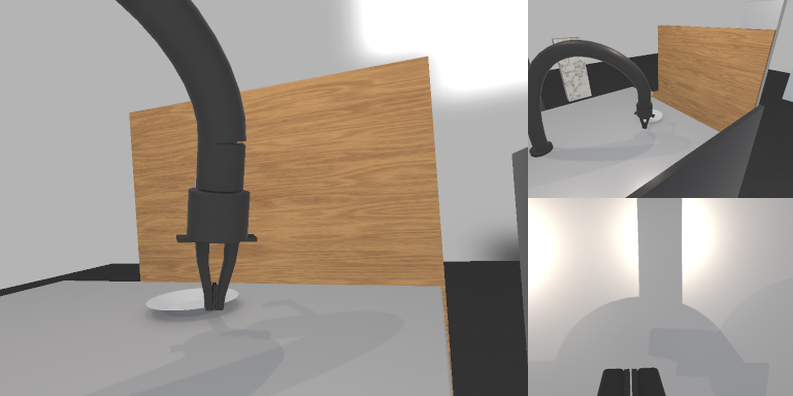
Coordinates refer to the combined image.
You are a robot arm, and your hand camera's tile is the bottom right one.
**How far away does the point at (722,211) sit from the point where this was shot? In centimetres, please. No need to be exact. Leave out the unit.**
18

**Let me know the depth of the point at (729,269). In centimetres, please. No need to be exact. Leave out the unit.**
19

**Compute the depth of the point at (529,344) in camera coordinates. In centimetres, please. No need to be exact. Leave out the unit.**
20

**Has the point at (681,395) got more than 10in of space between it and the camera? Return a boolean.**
False

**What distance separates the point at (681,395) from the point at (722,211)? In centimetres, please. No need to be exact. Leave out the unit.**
10

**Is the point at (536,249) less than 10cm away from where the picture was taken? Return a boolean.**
False

